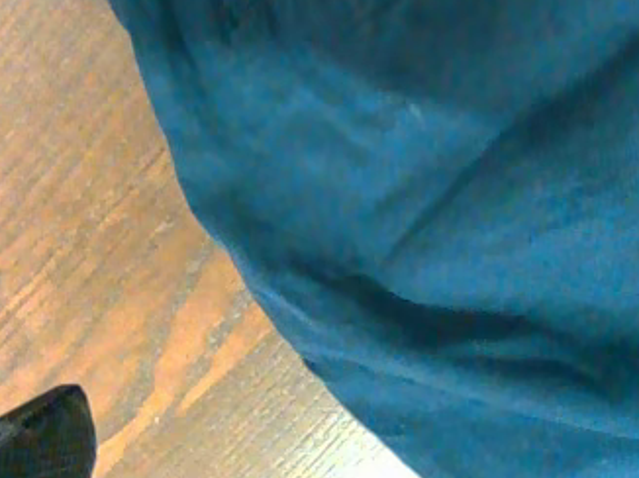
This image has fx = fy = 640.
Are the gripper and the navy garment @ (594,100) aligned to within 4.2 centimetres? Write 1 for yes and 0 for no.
0
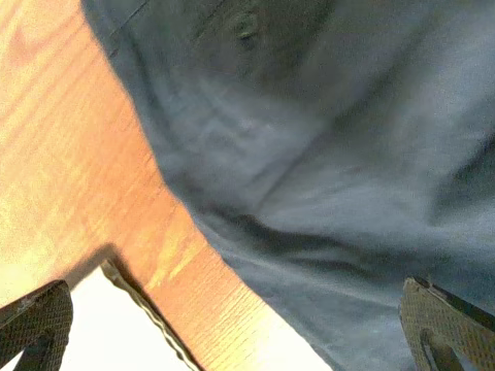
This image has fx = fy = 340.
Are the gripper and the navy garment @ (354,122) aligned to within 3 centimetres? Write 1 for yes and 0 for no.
0
